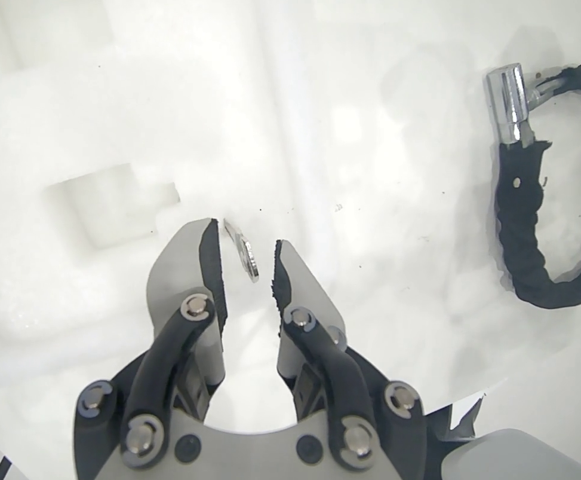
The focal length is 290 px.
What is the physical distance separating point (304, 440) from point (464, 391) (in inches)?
12.42

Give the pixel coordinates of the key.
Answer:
[245, 253]

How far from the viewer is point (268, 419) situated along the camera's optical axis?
9.24 inches

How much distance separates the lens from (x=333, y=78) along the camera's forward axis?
169 mm

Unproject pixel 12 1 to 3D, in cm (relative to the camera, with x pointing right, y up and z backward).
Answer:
(-11.4, 10.0, -9.6)

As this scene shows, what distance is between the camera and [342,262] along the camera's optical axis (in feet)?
0.686

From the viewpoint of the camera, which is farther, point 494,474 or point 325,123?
point 494,474

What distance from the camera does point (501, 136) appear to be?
212 millimetres

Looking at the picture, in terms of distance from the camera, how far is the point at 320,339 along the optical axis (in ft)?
0.279

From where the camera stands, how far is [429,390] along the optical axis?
28.3 cm

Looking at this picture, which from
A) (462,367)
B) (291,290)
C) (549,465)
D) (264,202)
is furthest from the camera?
(549,465)

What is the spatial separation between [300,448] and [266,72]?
165 mm

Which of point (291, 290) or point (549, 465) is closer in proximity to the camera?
point (291, 290)

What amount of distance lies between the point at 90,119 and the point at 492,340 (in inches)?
14.23

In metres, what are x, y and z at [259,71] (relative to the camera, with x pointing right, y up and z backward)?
(-0.016, 0.090, -0.152)

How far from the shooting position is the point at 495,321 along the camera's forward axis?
0.915 feet

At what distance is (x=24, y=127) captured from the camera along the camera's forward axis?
11.0cm

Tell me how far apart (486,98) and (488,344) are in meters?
0.219
